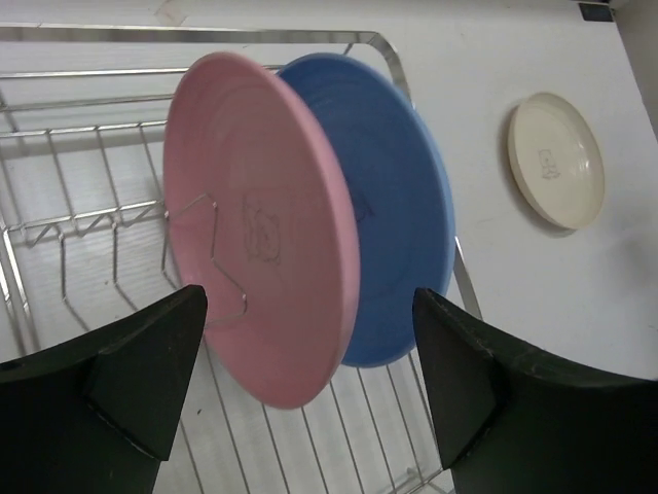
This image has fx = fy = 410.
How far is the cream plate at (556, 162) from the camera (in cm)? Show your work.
Actual span ~ 19.7 cm
Edges: (525, 99), (587, 224)
Span in pixels = sqrt((587 - 525)**2 + (224 - 99)**2) = 140 px
Distance from the camera = focal length * actual span / span in pixels = 410 * 19.7 / 140 = 57.7 cm
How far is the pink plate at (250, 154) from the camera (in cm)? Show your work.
Actual span ~ 18.1 cm
Edges: (222, 54), (303, 405)
Span in pixels = sqrt((303 - 222)**2 + (405 - 54)**2) = 360 px
Distance from the camera = focal length * actual span / span in pixels = 410 * 18.1 / 360 = 20.6 cm
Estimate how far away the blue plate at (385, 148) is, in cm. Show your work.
Actual span ~ 16.2 cm
Edges: (348, 57), (412, 346)
Span in pixels = sqrt((412 - 348)**2 + (346 - 57)**2) = 296 px
Distance from the camera = focal length * actual span / span in pixels = 410 * 16.2 / 296 = 22.4 cm
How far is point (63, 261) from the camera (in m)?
0.290
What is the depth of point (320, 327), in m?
0.194
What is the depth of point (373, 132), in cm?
22.0
